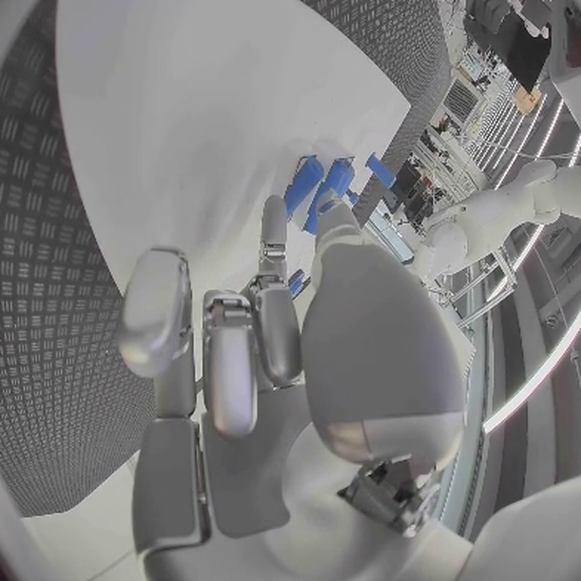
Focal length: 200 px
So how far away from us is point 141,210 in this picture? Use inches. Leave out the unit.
2.8
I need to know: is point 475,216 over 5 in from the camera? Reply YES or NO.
YES
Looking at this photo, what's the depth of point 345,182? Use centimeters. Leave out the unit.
14.9
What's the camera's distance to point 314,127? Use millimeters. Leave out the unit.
119
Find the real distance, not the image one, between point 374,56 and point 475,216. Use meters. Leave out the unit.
0.356
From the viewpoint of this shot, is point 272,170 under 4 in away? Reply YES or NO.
NO
